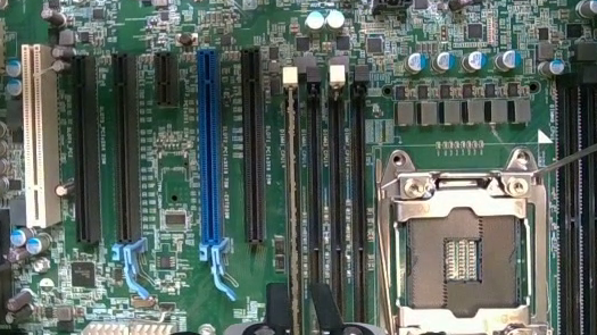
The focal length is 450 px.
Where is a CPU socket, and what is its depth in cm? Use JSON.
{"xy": [464, 254], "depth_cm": 20.8}
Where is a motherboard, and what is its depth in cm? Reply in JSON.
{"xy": [274, 162], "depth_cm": 21.5}
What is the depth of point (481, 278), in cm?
20.7
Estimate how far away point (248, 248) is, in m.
0.22
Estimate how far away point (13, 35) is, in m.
0.22
